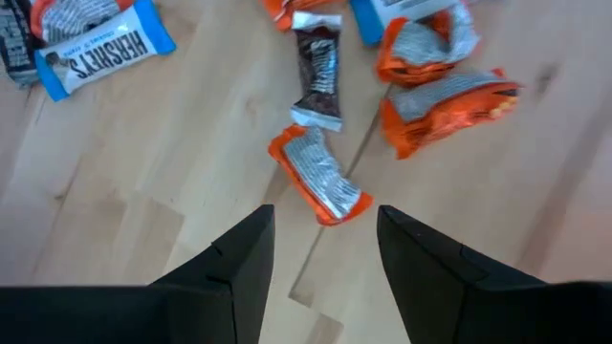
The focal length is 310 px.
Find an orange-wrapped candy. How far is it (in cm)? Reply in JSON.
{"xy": [466, 99], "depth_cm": 16.9}
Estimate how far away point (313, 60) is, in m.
0.182
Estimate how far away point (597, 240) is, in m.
0.192
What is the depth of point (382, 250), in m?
0.098
